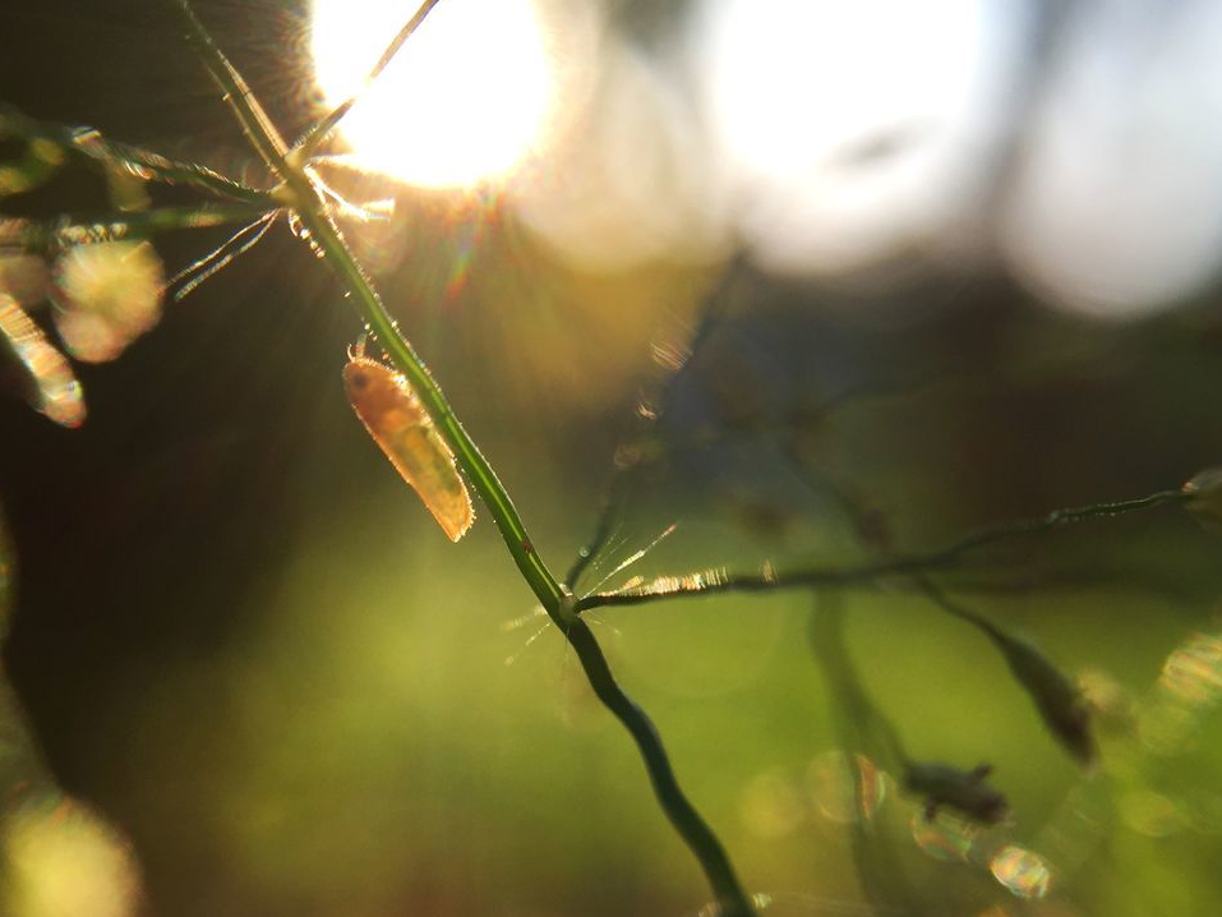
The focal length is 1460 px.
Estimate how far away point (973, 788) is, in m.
0.035
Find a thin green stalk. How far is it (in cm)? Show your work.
Location: (871, 567)
Edges: (581, 607), (1189, 494)
Size in the image = √((1189 − 581)² + (607 − 494)²) = 618 px
Real size ≈ 1.3 cm
Depth = focal length × real size / size in the image = 1460 × 1.3 / 618 = 3.1 cm
